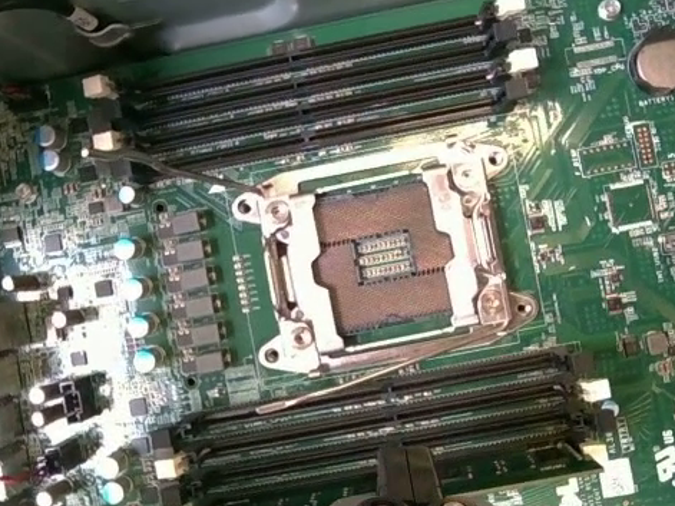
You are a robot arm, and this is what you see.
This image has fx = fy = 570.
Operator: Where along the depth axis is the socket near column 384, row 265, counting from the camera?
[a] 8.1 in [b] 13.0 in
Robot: a
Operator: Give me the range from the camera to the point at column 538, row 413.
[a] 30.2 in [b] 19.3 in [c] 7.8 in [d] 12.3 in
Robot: c
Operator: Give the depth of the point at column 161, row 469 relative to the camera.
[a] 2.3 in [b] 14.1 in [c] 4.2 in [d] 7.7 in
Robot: d
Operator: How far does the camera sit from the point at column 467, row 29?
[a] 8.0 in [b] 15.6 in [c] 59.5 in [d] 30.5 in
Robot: a
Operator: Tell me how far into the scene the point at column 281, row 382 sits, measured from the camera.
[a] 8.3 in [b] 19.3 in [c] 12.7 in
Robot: a
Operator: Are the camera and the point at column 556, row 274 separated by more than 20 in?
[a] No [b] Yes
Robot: a
